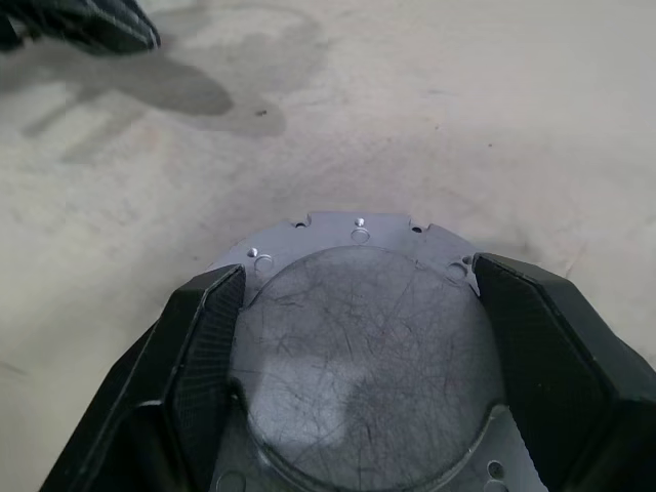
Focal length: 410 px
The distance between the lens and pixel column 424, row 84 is 7.4 in.
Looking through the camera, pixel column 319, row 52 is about 8.0 in away.
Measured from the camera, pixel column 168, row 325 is 2.8 in away.
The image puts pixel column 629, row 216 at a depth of 5.5 in.
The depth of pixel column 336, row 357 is 3.4 in.
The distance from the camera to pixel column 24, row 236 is 5.7 in.
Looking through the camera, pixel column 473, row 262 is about 4.1 in away.
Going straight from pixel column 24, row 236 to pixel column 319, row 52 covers 6.1 in.
